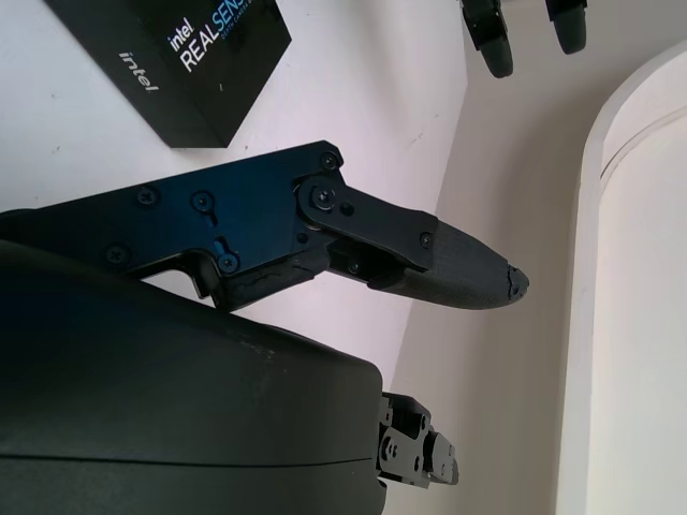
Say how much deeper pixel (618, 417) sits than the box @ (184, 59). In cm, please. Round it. Approx. 50 centimeters.
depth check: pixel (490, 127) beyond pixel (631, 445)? Yep.
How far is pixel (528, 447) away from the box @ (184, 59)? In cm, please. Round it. Approx. 75 centimeters.
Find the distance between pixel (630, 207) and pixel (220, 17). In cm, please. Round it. Approx. 91 centimeters.
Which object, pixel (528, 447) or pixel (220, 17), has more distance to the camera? Pixel (528, 447).
